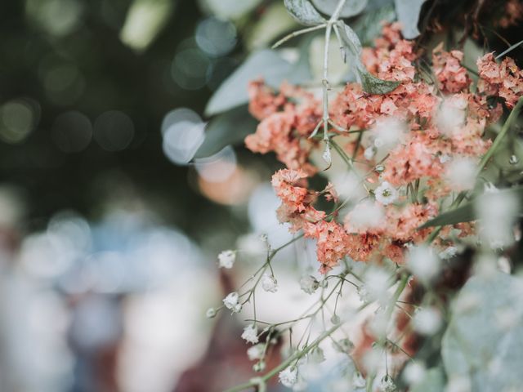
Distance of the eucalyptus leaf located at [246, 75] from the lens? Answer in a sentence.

The camera is separated from the eucalyptus leaf located at [246, 75] by 365 mm.

